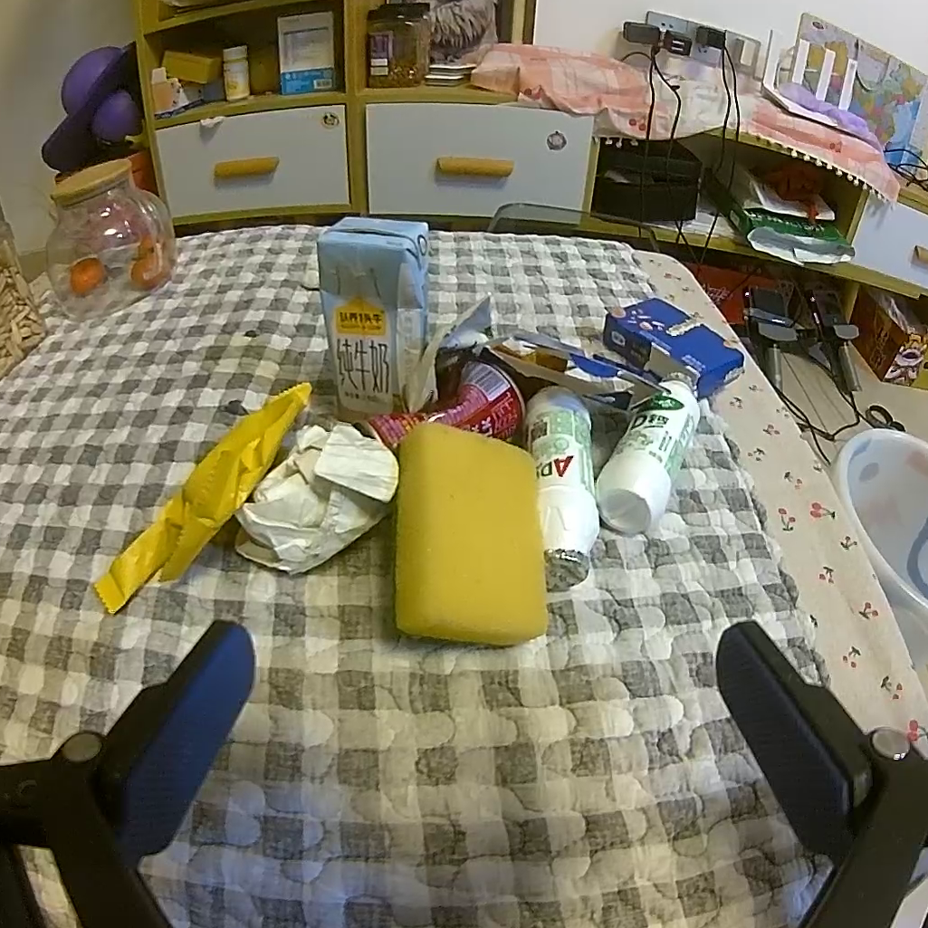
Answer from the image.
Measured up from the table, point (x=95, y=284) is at 30 millimeters.
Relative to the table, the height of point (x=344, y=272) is 97 millimeters.
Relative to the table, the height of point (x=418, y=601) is 44 millimeters.
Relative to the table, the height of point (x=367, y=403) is 18 millimeters.
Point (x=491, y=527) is 45 millimeters above the table.
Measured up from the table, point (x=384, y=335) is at 63 millimeters.
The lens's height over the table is 218 millimeters.
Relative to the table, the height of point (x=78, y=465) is 0 millimeters.
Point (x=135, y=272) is 27 millimeters above the table.
